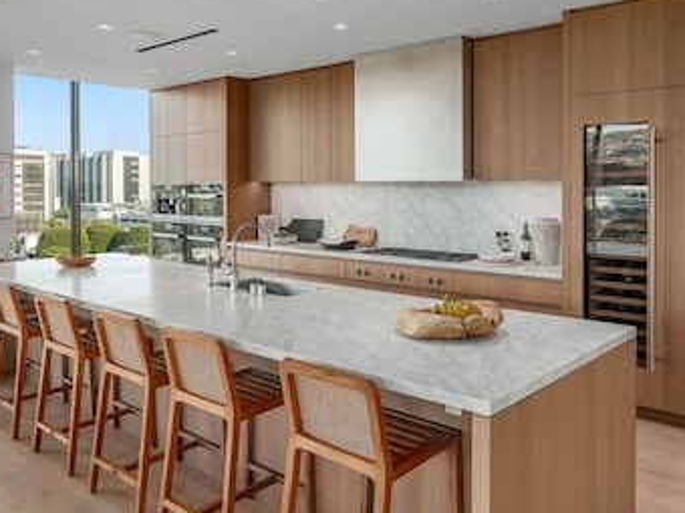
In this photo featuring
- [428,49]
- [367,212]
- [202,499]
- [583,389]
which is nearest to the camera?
[583,389]

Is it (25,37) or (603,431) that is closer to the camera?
(603,431)

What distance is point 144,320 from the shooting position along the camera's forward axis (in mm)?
2880

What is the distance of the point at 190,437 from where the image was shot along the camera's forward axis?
128 inches

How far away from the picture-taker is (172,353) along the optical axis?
254cm

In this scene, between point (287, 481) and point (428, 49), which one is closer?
point (287, 481)

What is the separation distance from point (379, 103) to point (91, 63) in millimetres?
2643

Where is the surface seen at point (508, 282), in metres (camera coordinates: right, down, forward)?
(1.14, 0.17, 4.25)

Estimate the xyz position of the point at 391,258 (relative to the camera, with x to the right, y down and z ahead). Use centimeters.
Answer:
(40, 0, 501)

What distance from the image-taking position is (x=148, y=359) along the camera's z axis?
2771 millimetres

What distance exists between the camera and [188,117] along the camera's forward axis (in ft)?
22.7

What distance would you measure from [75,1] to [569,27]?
304 cm

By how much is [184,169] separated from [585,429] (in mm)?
5736

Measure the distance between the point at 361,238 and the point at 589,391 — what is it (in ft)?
12.7

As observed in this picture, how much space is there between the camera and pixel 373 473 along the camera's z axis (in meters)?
1.87

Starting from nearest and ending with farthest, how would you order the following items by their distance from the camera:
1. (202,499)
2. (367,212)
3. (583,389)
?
(583,389) < (202,499) < (367,212)

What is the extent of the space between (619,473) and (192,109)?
227 inches

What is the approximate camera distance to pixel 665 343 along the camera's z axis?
3.56 meters

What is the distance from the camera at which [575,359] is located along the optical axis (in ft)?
6.63

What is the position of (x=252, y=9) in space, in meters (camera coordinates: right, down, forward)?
(-0.57, -1.59, 3.95)

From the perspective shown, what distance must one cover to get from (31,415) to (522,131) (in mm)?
3708

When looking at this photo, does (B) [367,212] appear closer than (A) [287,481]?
No

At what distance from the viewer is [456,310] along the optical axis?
2342 millimetres
